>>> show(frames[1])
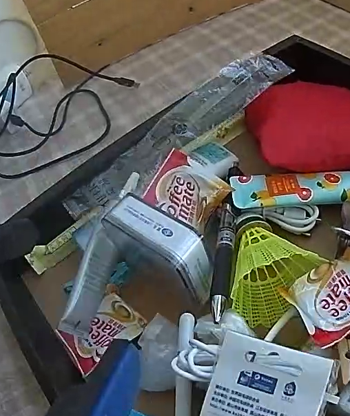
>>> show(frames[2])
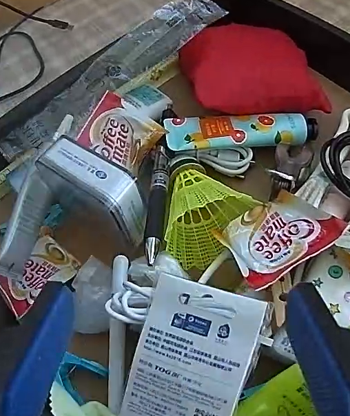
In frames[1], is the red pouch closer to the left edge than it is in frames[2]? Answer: No
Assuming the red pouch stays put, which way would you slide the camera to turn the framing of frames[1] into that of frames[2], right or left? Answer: Right
